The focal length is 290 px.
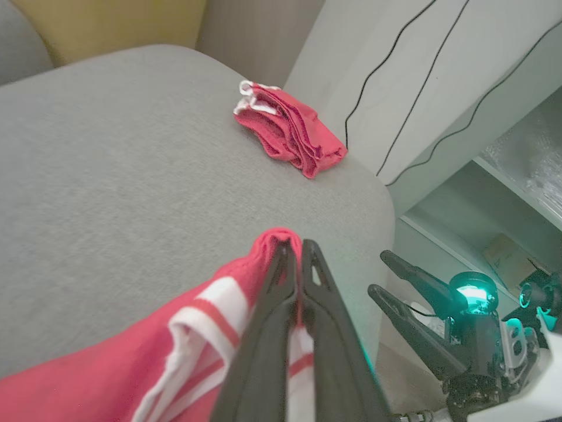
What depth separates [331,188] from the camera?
0.44 metres

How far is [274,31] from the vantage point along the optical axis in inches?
25.65

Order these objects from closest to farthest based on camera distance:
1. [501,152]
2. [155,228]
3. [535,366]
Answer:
[535,366], [155,228], [501,152]

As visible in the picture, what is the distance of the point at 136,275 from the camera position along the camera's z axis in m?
0.23

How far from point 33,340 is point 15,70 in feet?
1.52

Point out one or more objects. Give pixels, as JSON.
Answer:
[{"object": "garment", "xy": [216, 305]}]

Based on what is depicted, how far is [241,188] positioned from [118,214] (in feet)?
0.44

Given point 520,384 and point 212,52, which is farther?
point 212,52

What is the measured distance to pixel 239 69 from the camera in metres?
0.73

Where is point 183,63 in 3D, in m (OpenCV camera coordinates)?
(-0.156, -0.238, 0.476)

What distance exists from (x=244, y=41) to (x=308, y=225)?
530mm

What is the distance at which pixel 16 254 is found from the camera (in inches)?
8.00

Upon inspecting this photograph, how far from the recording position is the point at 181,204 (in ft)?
0.96

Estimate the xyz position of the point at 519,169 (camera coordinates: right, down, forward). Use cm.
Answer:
(62.6, -11.0, 70.8)

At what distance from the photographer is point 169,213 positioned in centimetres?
27.9

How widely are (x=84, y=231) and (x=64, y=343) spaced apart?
0.09 meters

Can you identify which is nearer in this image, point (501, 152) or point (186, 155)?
point (186, 155)

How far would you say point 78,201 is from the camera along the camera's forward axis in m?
0.25
